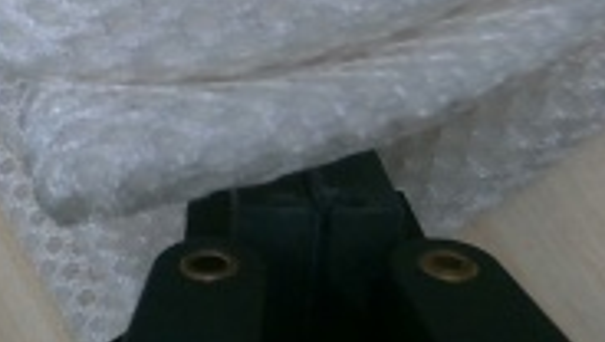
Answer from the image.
Which is further into the scene, point (508, 294) or point (544, 205)? Reply in plain English. -> The more distant is point (544, 205).
Which is further into the scene, point (251, 14) or point (110, 320)? Reply in plain English. -> The more distant is point (110, 320).
Is point (202, 258) out past 10 centimetres from the camera? -> No.
How far is point (261, 18) from me, looking through this camera? Reply in plain English. -> Point (261, 18) sits about 8.1 centimetres away.
Any idea how far point (254, 294) is from point (110, 320)? Reply in plain English. -> Around 5.0 centimetres.
